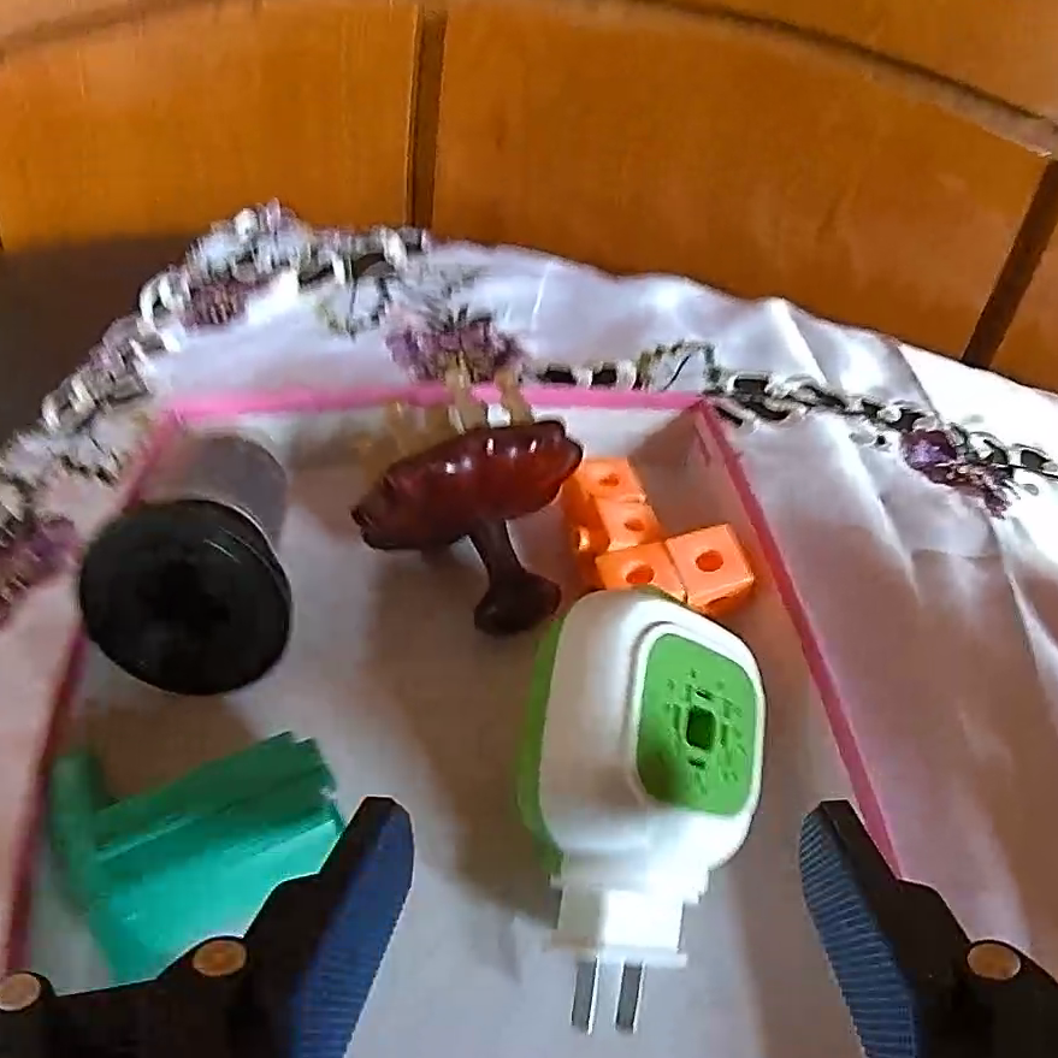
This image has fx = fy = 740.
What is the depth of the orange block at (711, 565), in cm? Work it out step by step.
True size ~ 2.4 cm
Edges: (698, 531), (729, 609)
Apparent size = sqrt((729 - 698)**2 + (609 - 531)**2) = 84 px
Depth = focal length * true size / apparent size = 740 * 2.4 / 84 = 21.1 cm
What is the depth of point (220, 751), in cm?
17.1
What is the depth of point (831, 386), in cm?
34.0
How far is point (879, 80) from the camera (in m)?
0.32
